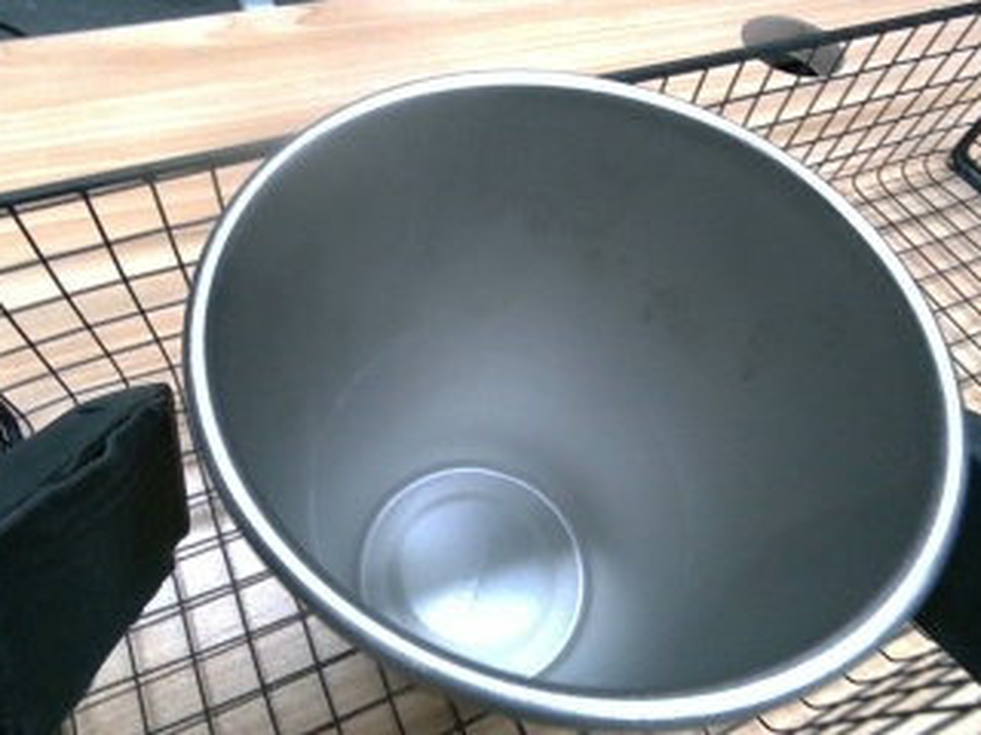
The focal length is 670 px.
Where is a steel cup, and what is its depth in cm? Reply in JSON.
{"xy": [574, 381], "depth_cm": 13.6}
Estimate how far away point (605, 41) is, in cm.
30.4
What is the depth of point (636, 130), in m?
0.098
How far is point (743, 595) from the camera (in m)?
0.089
